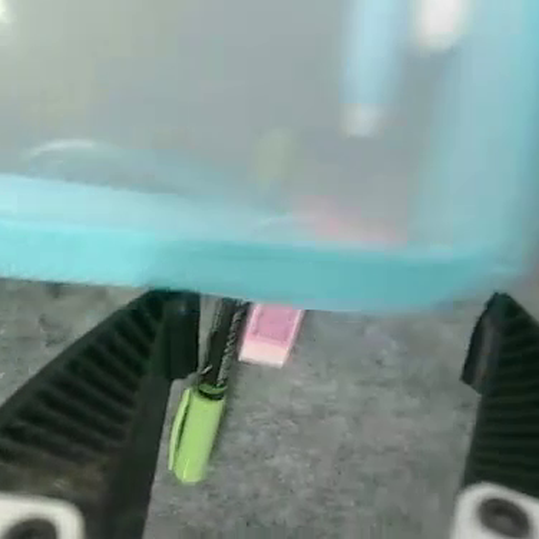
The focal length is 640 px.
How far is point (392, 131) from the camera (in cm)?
17.0
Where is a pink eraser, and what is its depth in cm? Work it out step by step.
Position in the image: (273, 324)
Edge pixels: (247, 328), (294, 340)
Size in pixels = sqrt((294 - 247)^2 + (340 - 328)^2) = 49 px
Real size ≈ 1.7 cm
Distance = focal length * real size / size in pixels = 640 * 1.7 / 49 = 22.2 cm
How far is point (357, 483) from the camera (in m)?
0.26
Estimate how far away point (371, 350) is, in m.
0.23
